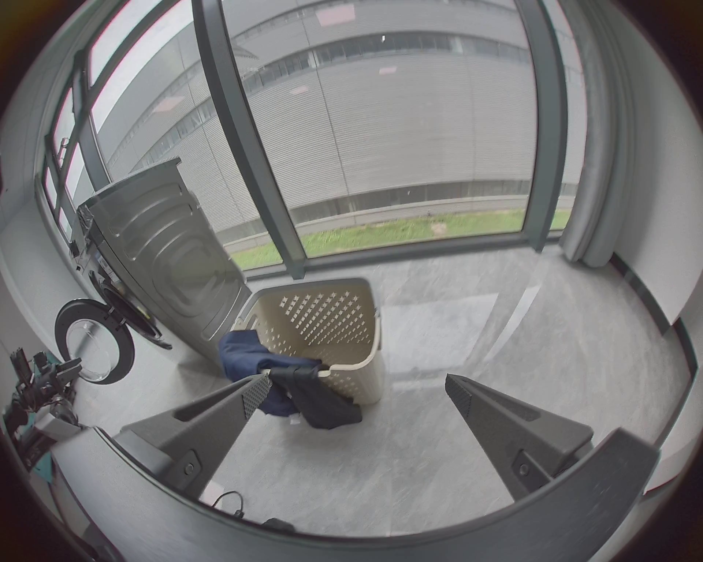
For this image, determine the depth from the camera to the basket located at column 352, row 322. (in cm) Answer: 62.4 cm
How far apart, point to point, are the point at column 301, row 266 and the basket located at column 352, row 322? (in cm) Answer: 65.1 cm
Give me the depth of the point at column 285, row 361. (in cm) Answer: 42.5 cm
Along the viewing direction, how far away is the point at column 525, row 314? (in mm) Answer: 631 mm
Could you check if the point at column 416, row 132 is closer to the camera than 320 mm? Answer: no
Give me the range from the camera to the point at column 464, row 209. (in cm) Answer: 95.1 cm
